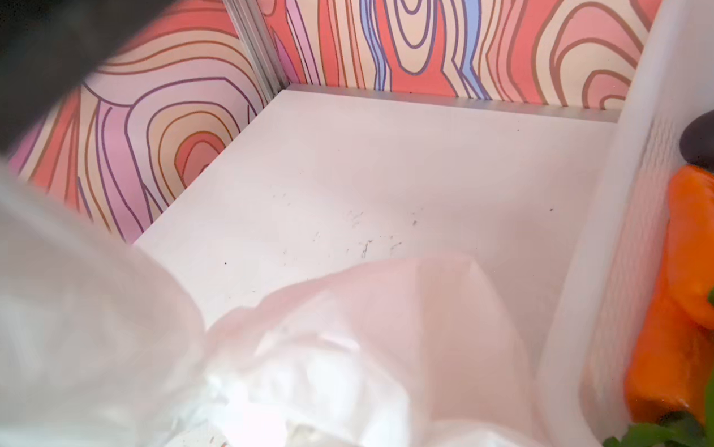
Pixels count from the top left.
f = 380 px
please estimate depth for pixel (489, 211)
Pixel (489, 211) sits about 36.5 cm away.

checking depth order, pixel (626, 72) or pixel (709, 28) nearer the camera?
Pixel (709, 28), I think.

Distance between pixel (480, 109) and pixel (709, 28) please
Estimated: 18.9 cm.

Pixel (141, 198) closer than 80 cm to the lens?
Yes.

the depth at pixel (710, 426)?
About 18.8 cm from the camera.

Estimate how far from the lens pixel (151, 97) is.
Around 51.8 cm.

